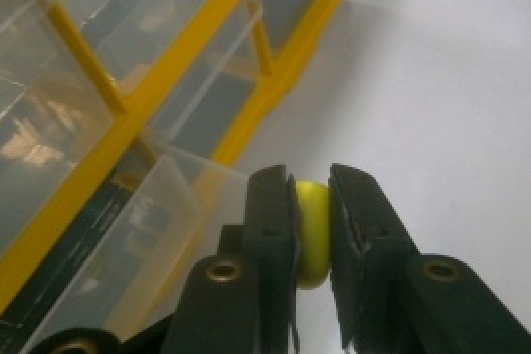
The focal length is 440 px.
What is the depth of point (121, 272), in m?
0.23
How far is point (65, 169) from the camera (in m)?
0.19
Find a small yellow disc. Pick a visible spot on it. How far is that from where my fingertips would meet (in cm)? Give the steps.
Where the fingertips would meet: pixel (303, 204), depth ≈ 11.4 cm
Small yellow disc: pixel (312, 234), depth ≈ 9.0 cm
Ahead = object depth − fingertip depth = 9.0 − 11.4 = -2.4 cm
Right of the fingertips ≈ 0.0 cm
Down from the fingertips ≈ 0.5 cm
Distance = √(ahead² + right² + down²) = √((-2.4)² + 0.0² + 0.5²) = 2.5 cm
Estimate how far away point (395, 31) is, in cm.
37.6
